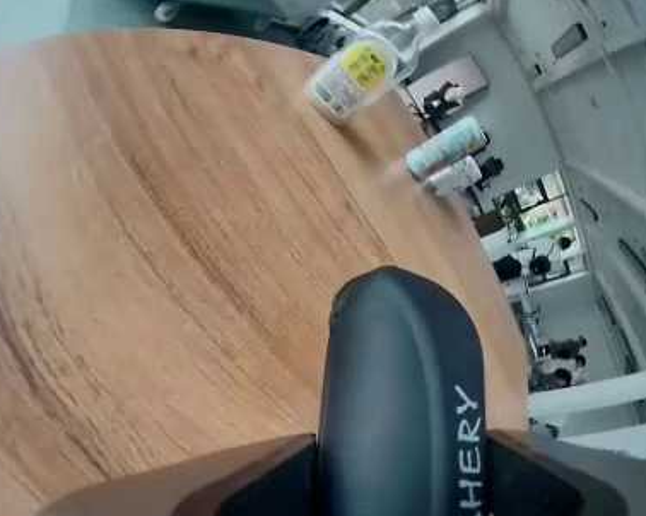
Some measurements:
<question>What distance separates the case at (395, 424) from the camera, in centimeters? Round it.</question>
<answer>Looks like 6 centimeters.</answer>
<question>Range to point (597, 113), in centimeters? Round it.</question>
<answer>Depth: 205 centimeters.</answer>
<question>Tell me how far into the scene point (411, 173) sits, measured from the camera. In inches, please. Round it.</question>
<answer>18 inches.</answer>
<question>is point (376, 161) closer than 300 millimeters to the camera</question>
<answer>No</answer>
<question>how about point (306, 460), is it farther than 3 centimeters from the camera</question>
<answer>Yes</answer>
